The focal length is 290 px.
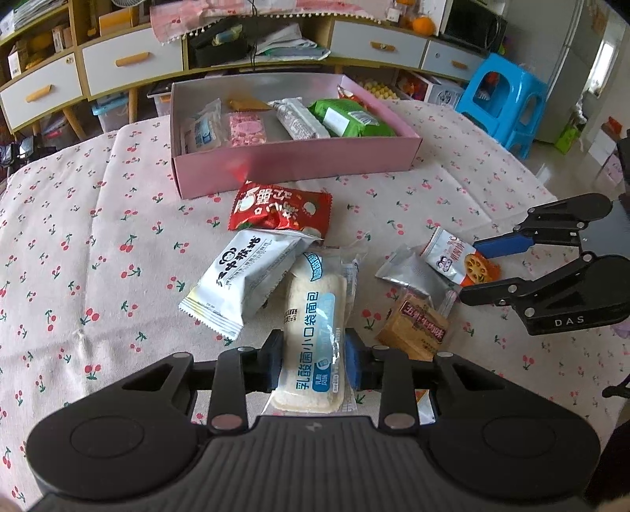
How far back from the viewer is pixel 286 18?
2.697 feet

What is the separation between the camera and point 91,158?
0.267m

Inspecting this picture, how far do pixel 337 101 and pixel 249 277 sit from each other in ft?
0.810

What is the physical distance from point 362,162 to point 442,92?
1.340 meters

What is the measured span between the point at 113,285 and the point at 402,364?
0.201m

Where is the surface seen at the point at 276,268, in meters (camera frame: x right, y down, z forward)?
(-0.022, 0.000, 0.177)

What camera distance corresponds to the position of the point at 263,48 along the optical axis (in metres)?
0.838

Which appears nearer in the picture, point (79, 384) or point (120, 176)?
point (79, 384)

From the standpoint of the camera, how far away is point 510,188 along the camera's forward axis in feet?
1.119

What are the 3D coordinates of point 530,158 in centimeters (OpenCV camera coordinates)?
(126.0, -63.0, 125.8)

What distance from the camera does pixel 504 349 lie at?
0.194 meters

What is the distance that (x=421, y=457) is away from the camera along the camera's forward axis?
0.047 metres

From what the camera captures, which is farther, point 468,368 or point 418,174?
point 418,174

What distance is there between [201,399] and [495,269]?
25.2 centimetres

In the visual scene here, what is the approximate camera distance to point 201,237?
8.51 inches

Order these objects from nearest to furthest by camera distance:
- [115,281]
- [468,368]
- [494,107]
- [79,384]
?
[468,368] < [79,384] < [115,281] < [494,107]

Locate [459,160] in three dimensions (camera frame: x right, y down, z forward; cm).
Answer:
(20.6, -15.1, 35.6)

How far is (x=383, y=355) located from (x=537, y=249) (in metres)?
0.302

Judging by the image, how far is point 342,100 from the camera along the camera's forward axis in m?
0.306

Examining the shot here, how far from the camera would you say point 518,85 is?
85.8cm

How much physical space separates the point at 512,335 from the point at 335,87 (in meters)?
0.404

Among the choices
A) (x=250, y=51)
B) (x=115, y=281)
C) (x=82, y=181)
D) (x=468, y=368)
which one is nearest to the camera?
(x=468, y=368)

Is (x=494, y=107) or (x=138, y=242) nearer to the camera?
(x=138, y=242)
